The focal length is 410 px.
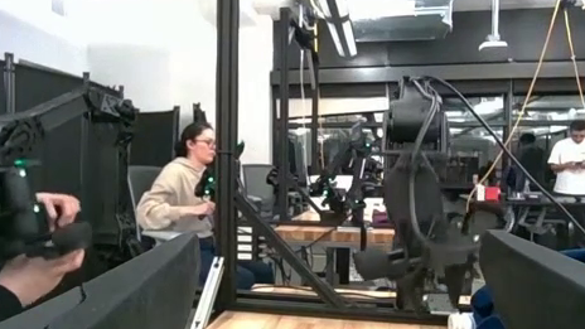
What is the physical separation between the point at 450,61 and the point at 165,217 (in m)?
3.618

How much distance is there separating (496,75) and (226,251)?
4360 mm

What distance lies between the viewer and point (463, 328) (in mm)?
661

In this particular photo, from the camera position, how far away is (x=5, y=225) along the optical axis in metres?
0.499

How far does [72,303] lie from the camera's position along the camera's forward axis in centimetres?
7.0

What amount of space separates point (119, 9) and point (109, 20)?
0.146m

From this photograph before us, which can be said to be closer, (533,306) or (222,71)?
(533,306)

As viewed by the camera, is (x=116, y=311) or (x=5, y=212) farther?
(x=5, y=212)

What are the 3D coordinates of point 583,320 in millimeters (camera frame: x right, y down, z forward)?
(51, 28, 68)

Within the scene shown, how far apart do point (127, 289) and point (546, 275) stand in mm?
80

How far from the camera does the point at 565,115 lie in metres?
4.179

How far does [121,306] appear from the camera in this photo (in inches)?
2.82

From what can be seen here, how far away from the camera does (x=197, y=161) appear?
88.68 inches

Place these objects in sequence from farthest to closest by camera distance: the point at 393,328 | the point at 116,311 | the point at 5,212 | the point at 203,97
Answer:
the point at 203,97
the point at 393,328
the point at 5,212
the point at 116,311

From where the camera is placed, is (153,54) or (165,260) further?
(153,54)

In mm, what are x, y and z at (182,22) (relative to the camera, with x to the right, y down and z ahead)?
(-1018, -1317, 3938)

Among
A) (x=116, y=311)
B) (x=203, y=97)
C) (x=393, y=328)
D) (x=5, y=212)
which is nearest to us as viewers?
(x=116, y=311)

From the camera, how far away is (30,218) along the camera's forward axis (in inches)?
20.02

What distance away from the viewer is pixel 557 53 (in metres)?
4.163

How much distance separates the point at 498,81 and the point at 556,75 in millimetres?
569

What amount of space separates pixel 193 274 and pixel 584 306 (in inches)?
3.30

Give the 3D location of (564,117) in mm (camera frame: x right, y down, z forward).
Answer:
(2844, -489, 4178)

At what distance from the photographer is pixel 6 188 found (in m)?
0.504
